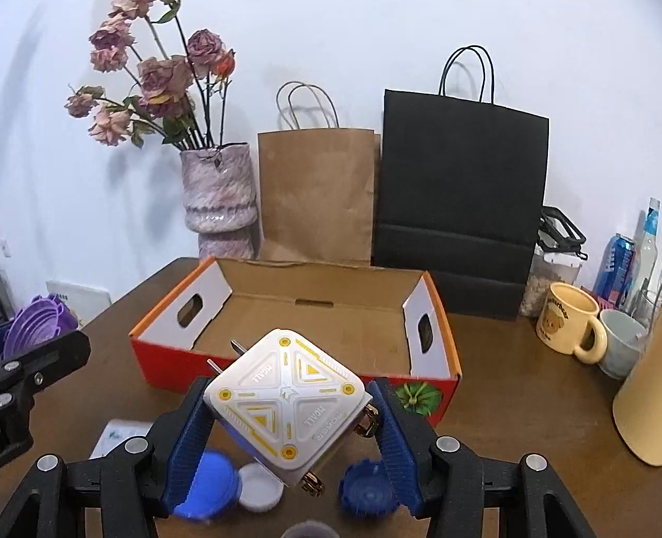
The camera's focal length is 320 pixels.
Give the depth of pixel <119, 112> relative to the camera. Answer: The camera sees pixel <119, 112> at a depth of 37.8 centimetres.
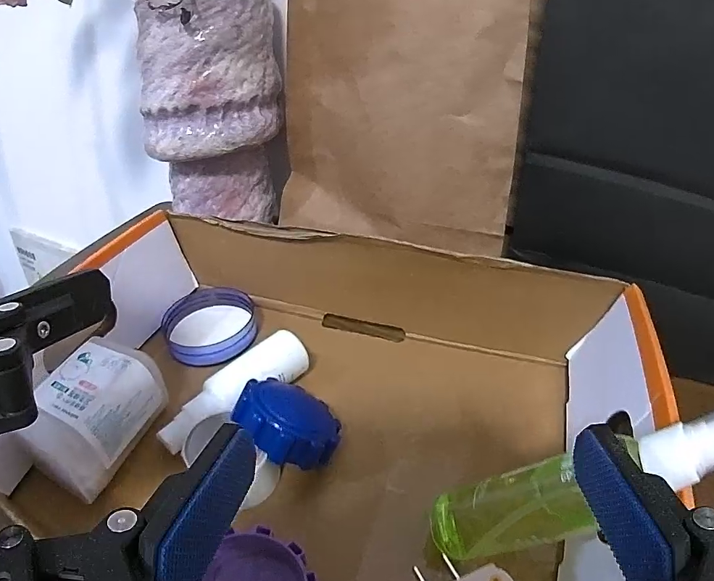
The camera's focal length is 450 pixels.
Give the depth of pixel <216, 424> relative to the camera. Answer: The camera sees pixel <216, 424> at a depth of 20.4 centimetres.
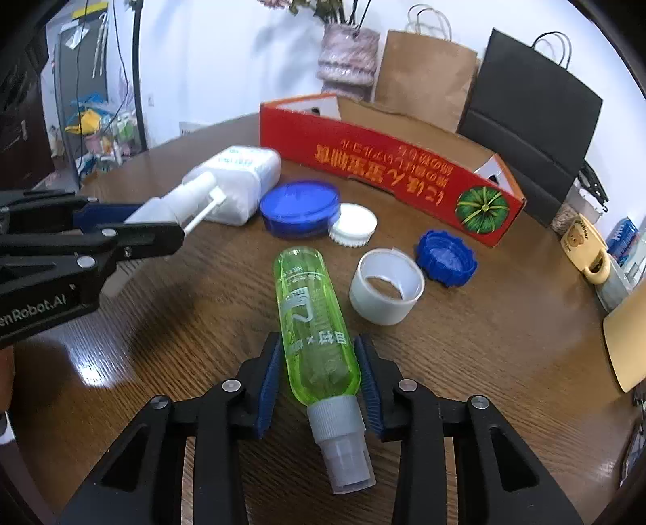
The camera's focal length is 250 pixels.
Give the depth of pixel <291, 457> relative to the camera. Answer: The camera sees pixel <291, 457> at a depth of 9.5 centimetres.
